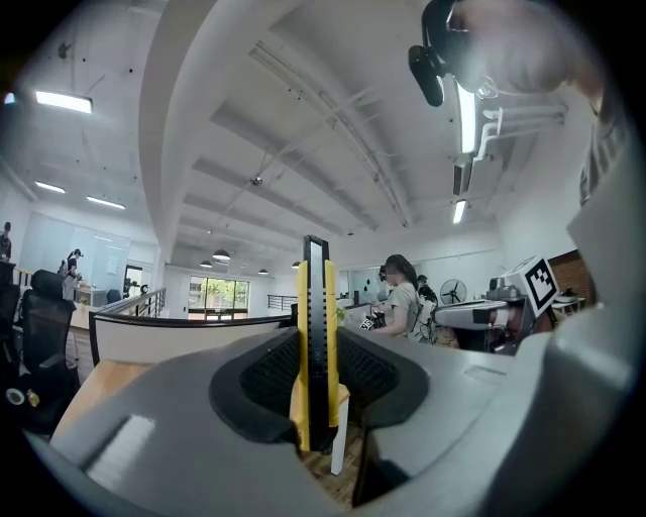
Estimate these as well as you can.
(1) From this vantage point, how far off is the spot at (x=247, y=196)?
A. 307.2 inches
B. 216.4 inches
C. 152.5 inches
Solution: C. 152.5 inches
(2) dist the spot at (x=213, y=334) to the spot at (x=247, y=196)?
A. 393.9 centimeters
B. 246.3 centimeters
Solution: A. 393.9 centimeters
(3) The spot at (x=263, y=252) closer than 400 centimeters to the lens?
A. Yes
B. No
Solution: B. No
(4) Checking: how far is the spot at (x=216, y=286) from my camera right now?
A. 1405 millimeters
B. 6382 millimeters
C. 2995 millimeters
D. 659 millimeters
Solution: B. 6382 millimeters
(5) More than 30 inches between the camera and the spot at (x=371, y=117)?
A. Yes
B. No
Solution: A. Yes
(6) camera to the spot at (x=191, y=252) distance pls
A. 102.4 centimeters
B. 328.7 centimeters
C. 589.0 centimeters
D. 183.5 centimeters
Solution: C. 589.0 centimeters
